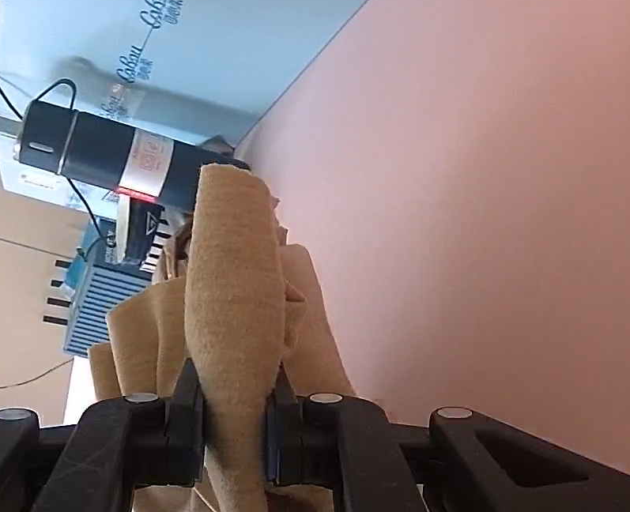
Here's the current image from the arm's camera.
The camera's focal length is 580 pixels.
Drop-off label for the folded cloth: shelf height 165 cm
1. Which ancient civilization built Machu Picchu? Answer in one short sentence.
Machu Picchu was built by the Inca.
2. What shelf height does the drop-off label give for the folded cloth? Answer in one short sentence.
The label gives a shelf height of 165 cm.
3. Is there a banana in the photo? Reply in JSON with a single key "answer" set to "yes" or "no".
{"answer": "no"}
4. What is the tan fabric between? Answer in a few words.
The black gripper's jaws
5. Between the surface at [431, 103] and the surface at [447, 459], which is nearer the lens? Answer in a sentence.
The surface at [447, 459] is in front.
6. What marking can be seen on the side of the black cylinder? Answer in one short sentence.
It has a white label with a red strip along one edge.
